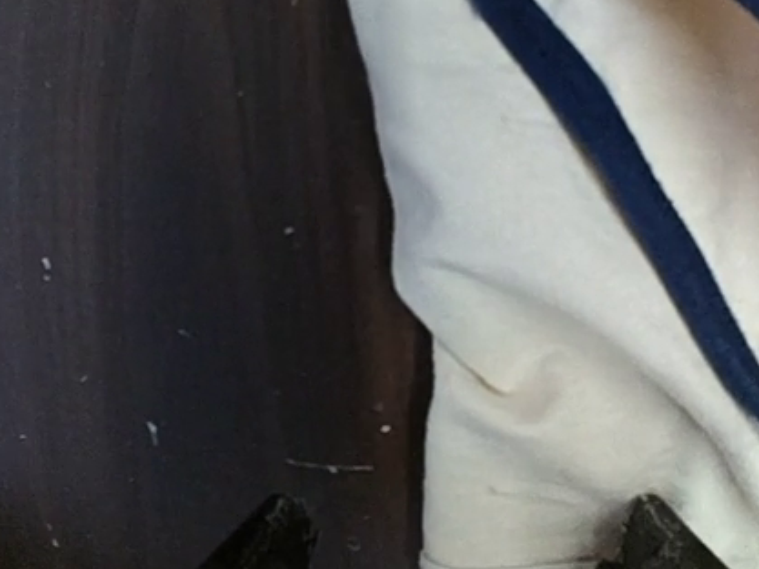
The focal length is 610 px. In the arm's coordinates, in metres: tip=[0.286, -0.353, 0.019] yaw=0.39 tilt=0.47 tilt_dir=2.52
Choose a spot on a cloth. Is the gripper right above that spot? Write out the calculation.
Cloth: pixel (581, 400)
Going straight down, the gripper lands at: (474, 515)
Offset right in the picture: about 0.017 m
Offset up in the picture: about 0.023 m
Picture right, in the arm's axes = (cos(yaw), sin(yaw)) = (cos(0.39), sin(0.39)) = (0.925, 0.380)
Picture up, in the arm's axes = (-sin(yaw), cos(yaw)) = (-0.380, 0.925)
Move = offset right * picture right + offset up * picture up = 0.017 * (0.925, 0.380) + 0.023 * (-0.380, 0.925) = (0.007, 0.028) m
New position = tip + move = (0.286, -0.353) + (0.007, 0.028) = (0.293, -0.325) m
Distance to move = sqrt(0.007^2 + 0.028^2) = 0.029 m
Lined up (within 0.02 m)? 0.029 >= 0.02, so no
